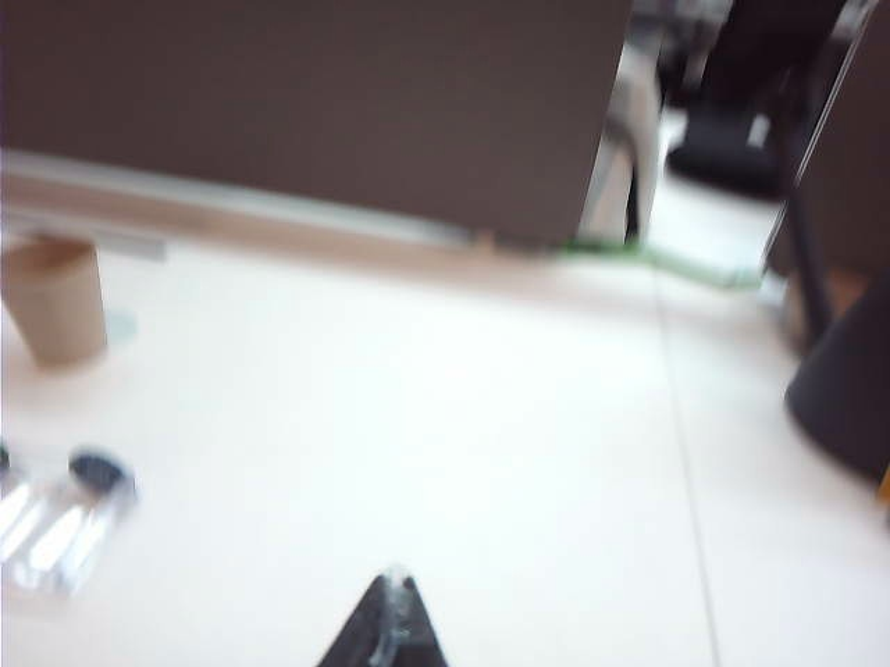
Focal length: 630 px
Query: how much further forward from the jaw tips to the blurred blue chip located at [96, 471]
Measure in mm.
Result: 222 mm
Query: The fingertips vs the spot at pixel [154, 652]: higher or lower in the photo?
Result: higher
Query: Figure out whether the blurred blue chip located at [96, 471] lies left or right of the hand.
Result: left
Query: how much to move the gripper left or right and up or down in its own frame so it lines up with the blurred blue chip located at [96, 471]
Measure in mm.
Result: 215 mm left, 197 mm down
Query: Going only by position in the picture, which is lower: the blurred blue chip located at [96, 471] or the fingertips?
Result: the fingertips
